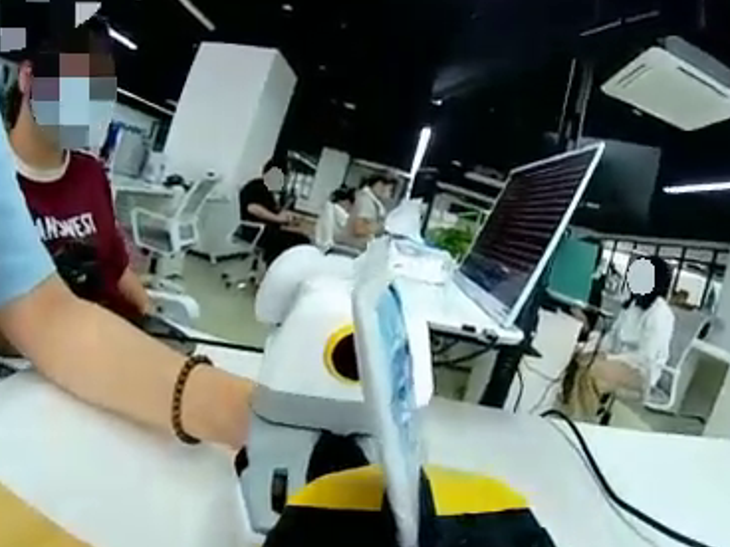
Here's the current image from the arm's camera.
Can you measure the surface at 231,433 to the surface at 437,448?
Answer: 22.5 centimetres
Depth-wise, the surface at 602,407 or the surface at 243,78: which comes first?
Answer: the surface at 602,407
How much is the distance from the surface at 243,78 to the surface at 602,407?
Answer: 475.6 centimetres
Tell me if the surface at 231,433 is beyond 40 centimetres from the camera. Write 1 for yes and 0 for no.
Answer: 0
